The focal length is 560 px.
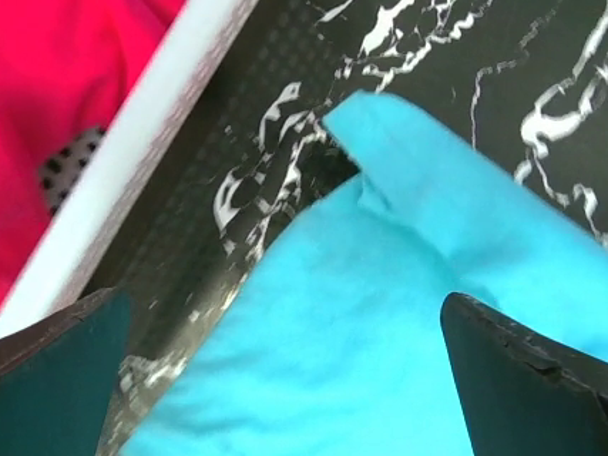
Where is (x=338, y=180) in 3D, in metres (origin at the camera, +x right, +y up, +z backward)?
(0.016, 0.022, -0.264)

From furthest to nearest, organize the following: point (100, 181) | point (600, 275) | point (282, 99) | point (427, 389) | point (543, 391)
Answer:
point (282, 99) → point (427, 389) → point (600, 275) → point (100, 181) → point (543, 391)

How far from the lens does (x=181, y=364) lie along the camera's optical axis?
270 millimetres

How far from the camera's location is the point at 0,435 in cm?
8.5

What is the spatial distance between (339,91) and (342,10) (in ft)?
0.13

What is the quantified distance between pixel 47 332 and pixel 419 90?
0.20 meters

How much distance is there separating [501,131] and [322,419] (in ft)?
0.51

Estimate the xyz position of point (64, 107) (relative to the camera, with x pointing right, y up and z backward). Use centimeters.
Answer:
(-9.9, 5.0, -22.6)

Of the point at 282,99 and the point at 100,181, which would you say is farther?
the point at 282,99

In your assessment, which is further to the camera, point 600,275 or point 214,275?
point 214,275

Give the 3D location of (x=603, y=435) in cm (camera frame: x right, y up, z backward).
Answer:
(4.2, -2.9, -7.7)

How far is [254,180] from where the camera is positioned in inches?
10.64

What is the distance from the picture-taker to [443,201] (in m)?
0.24

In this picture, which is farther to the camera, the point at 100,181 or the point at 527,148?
the point at 527,148

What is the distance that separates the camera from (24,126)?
0.726 ft

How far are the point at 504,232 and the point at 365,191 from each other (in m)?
0.06

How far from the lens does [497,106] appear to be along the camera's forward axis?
25.6 cm

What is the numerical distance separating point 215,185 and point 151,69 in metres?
0.10

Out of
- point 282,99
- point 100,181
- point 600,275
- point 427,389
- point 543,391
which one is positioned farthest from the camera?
point 282,99

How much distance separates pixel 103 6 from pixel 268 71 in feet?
0.26

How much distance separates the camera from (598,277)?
0.727 ft

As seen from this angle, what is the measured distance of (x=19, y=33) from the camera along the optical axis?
0.22 metres

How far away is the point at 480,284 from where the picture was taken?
235mm
